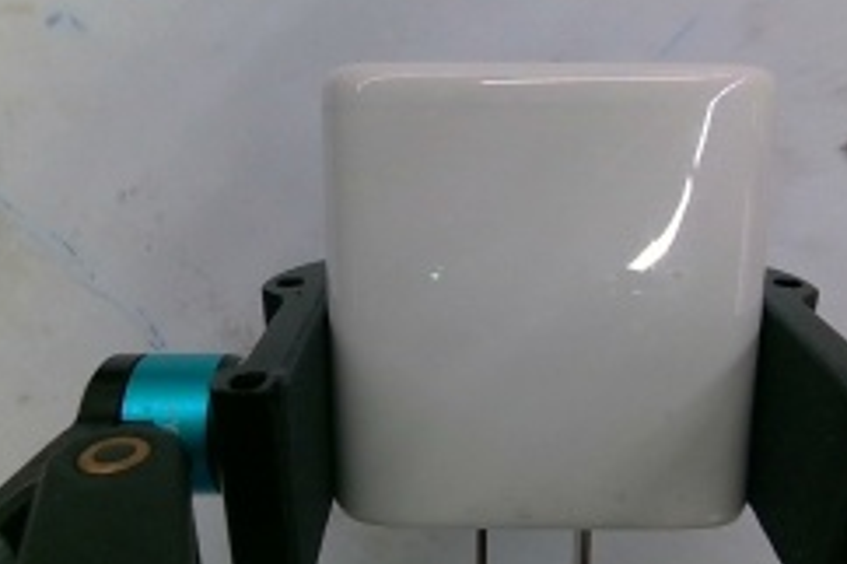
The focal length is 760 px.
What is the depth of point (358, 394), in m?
0.087
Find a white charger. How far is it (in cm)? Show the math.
Location: (547, 215)
Endpoints: (549, 64), (549, 527)
Size in the image = 527 - 64 = 463 px
Actual size ≈ 5.2 cm
Distance from the camera = focal length * actual size / size in the image = 760 * 5.2 / 463 = 8.5 cm
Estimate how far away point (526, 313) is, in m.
0.084
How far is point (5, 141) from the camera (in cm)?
14.7
